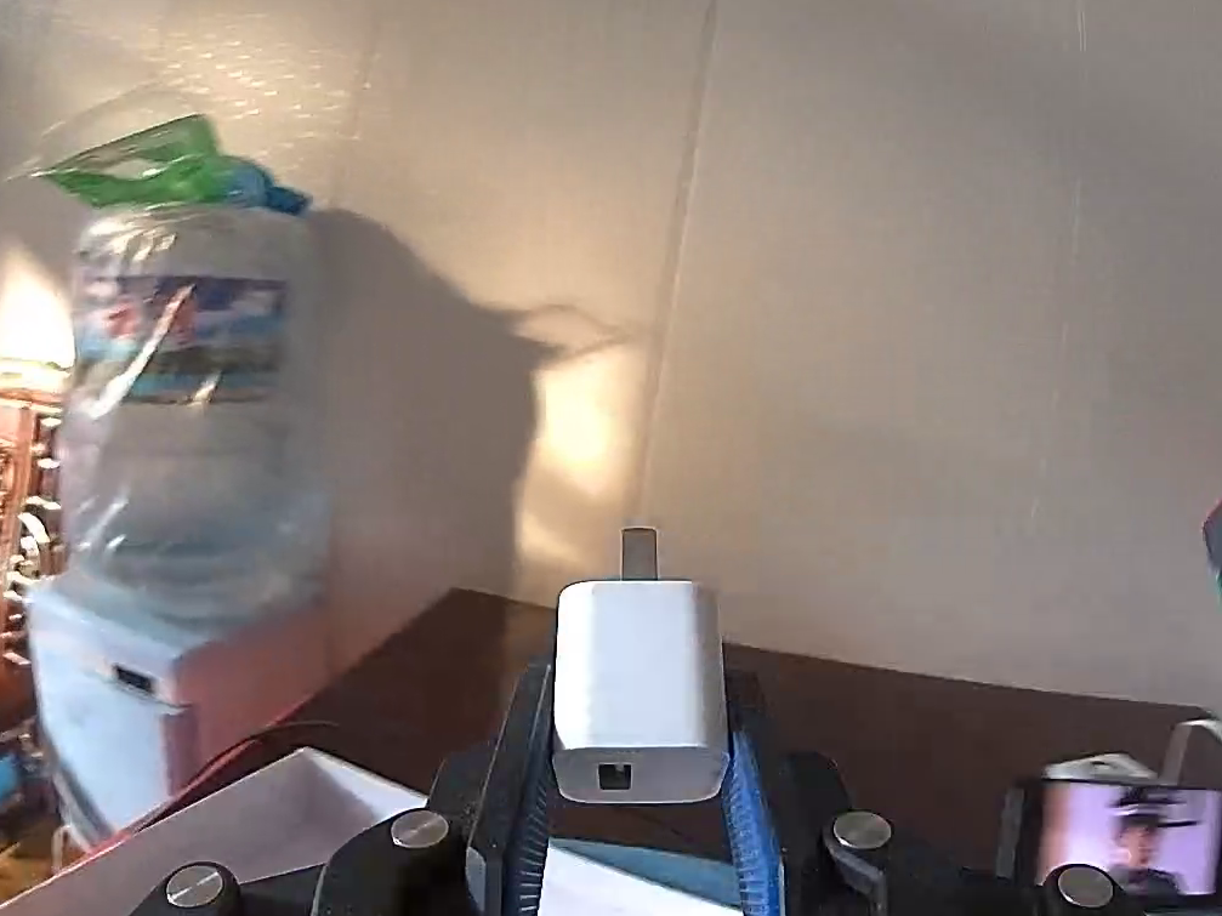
**Based on the photo, is the white charger too wide to grip with fingers that open to 37mm? Answer yes or no.**
no

**Relative position in the image: is the phone right or left of the white charger?**
right

**To get to the white charger, which way along the depth axis does the phone move, closer to the camera or farther from it?**
closer

**Which is it in the photo: is the phone up or down from the white charger?**
down

